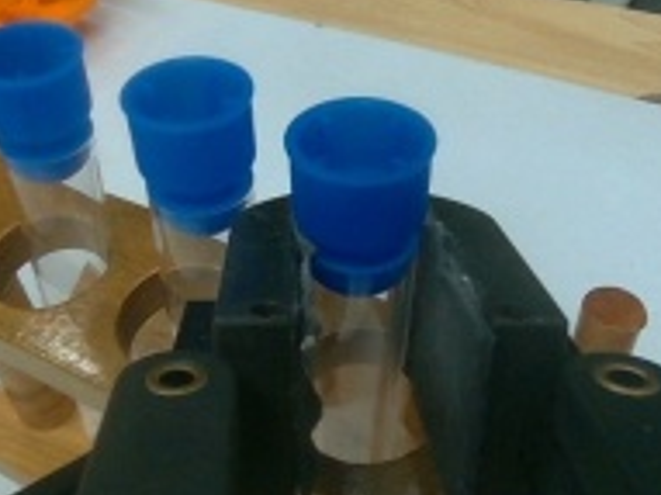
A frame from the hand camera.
how much further back is the surface at <489, 160> compared to the surface at <160, 406> Answer: ~199 millimetres
What's the camera depth reading for the surface at <119, 257>? Answer: ~124 millimetres
What's the range from the camera to the surface at <430, 302>? Answer: ~83 millimetres
What's the depth of the surface at <261, 275> in this frame? Answer: ~75 millimetres
